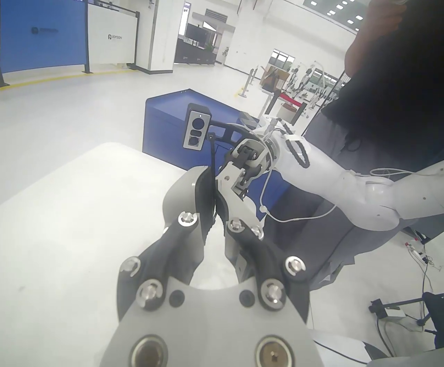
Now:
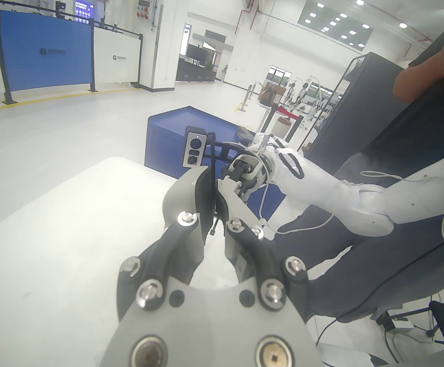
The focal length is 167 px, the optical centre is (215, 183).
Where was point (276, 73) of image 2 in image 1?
[278, 58]
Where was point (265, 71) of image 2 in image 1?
[267, 55]
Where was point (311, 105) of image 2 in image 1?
[313, 92]
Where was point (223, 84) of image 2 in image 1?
[223, 68]
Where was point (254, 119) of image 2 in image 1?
[255, 105]
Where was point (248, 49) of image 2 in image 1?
[251, 31]
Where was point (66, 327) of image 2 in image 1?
[62, 321]
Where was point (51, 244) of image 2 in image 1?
[44, 233]
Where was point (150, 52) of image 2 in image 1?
[147, 31]
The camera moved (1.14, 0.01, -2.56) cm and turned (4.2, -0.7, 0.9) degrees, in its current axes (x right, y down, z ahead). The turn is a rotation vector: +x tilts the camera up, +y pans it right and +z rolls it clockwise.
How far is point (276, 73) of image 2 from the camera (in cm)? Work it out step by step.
Match in image 1: (278, 58)
Lens distortion: too large to triangulate
Estimated depth ≈ 558.5 cm
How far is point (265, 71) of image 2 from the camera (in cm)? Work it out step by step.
Match in image 1: (267, 55)
Lens distortion: too large to triangulate
Estimated depth ≈ 567.0 cm
